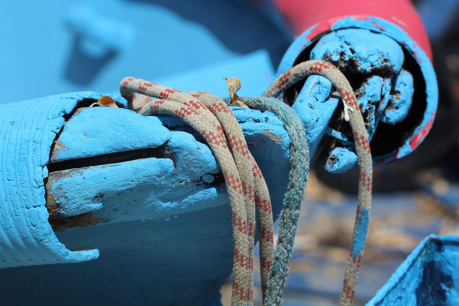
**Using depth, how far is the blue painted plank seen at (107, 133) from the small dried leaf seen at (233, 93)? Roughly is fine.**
13 centimetres

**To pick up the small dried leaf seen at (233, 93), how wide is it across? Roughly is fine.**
1 centimetre

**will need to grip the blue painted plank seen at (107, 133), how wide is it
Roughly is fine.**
4 centimetres

